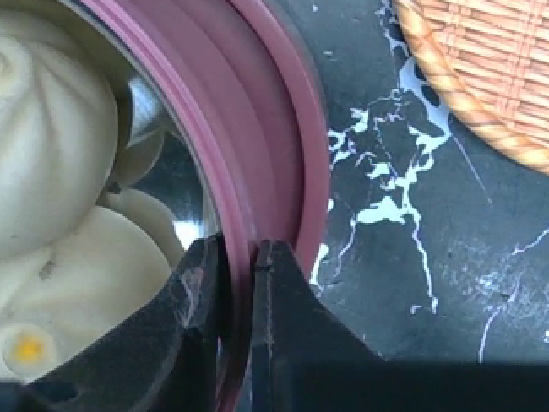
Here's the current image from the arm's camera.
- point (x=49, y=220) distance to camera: 150 millimetres
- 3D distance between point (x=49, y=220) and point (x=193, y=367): 71 millimetres
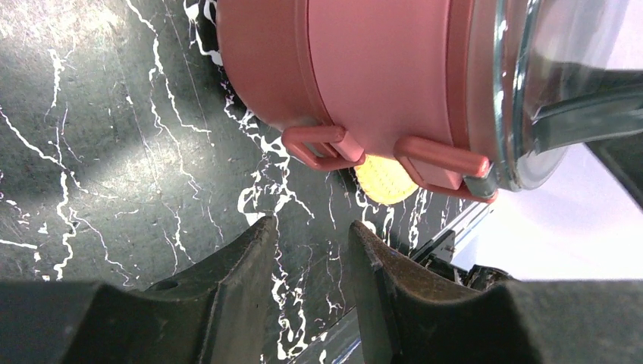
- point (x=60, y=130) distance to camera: 169 millimetres
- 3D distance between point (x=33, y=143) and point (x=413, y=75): 183 millimetres
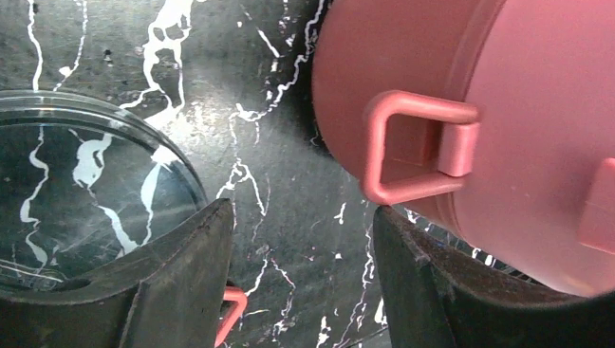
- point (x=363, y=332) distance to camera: 357 millimetres
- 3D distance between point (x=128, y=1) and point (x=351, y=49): 92 millimetres
